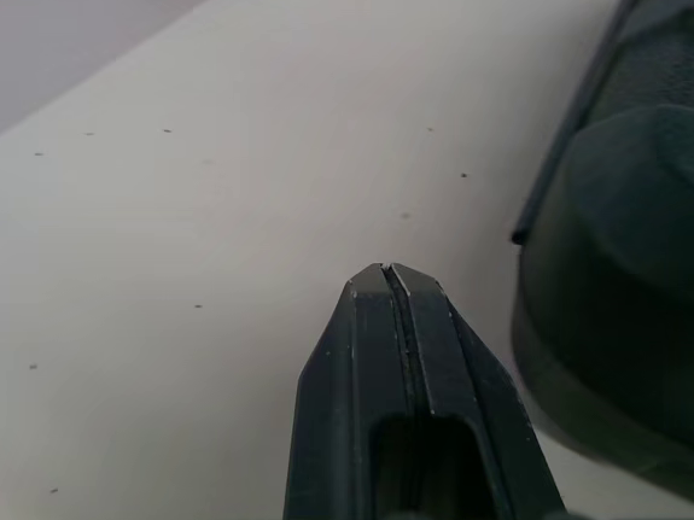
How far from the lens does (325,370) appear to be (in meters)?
0.068

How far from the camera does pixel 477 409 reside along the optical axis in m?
0.062

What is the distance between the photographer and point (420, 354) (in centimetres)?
6.7

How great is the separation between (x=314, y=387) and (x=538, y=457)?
0.030m

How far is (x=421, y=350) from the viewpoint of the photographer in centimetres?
6.8

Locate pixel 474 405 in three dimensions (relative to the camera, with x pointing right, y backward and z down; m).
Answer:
(0.017, -0.062, 0.019)

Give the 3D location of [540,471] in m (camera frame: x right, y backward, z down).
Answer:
(0.024, -0.058, 0.026)

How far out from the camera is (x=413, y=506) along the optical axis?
6.6 cm

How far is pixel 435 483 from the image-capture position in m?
0.065

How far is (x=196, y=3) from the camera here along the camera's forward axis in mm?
262

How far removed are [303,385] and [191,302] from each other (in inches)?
2.96

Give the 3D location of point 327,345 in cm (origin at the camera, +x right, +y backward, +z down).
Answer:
(-0.3, -7.2, 1.3)

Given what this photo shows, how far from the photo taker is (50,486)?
4.20 inches

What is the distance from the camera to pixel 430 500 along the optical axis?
6.5 cm
